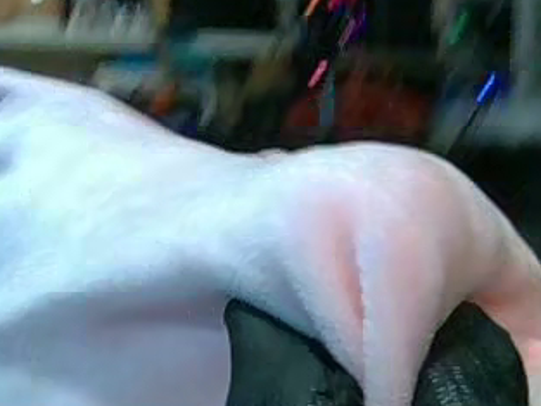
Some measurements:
the surface at column 374, row 358 z-depth:
0.066 m
the surface at column 311, row 272 depth (from camera):
0.072 m
the surface at column 234, row 208 observed depth:
0.089 m
the surface at column 427, row 270 distance from viewpoint:
0.071 m
